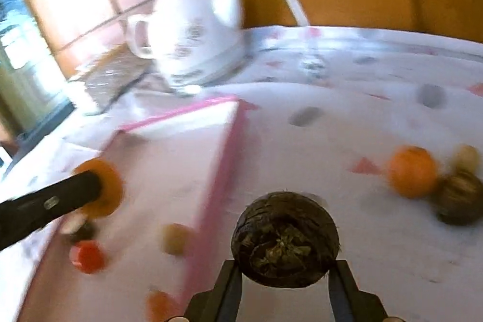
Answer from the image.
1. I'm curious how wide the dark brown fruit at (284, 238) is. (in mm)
Around 41mm, I'd say.
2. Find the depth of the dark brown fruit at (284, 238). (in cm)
The depth is 11cm.
